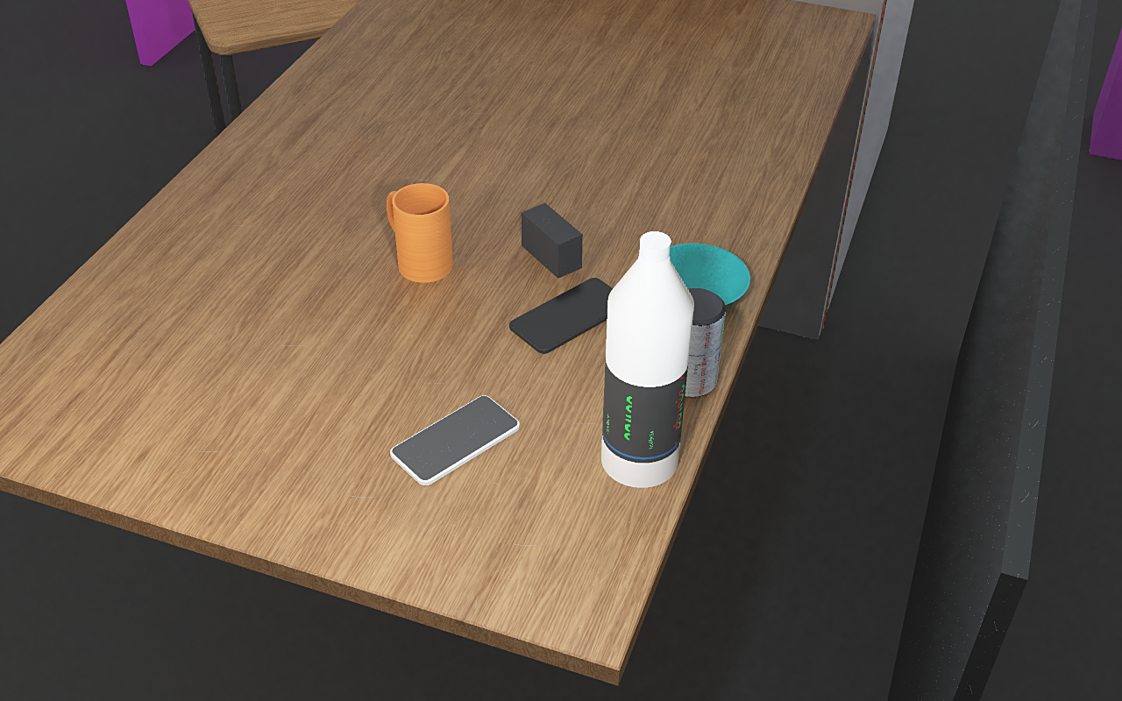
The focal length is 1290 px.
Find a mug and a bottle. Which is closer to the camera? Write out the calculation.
Mug: pixel (422, 232), depth ~ 165.3 cm
Bottle: pixel (646, 368), depth ~ 132.1 cm
Comparison: 132.1 < 165.3
Closer to the camera: bottle
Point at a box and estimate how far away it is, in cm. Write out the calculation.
Pixel: (551, 240)
Endpoints: (521, 212), (581, 266)
Size in the image = sqrt((581 - 521)**2 + (266 - 212)**2) = 81 px
Physical size ~ 10.8 cm
Distance = focal length * physical size / size in the image = 1290 * 10.8 / 81 = 172.0 cm
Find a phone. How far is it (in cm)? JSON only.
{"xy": [564, 316], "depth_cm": 164.7}
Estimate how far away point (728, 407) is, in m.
2.637
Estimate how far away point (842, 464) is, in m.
2.521
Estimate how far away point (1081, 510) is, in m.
2.439
